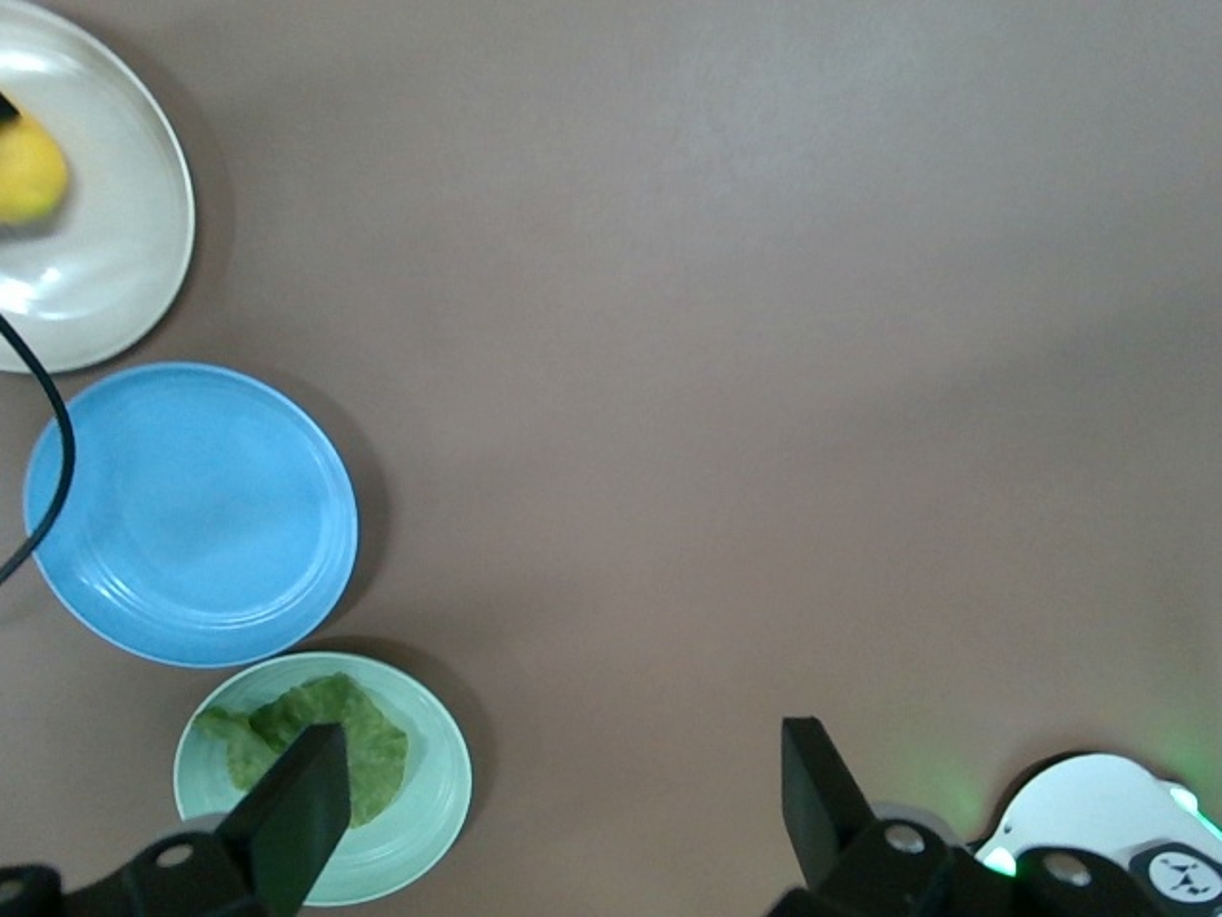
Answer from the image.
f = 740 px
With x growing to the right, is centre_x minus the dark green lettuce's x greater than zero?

yes

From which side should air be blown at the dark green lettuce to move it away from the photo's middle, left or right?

right

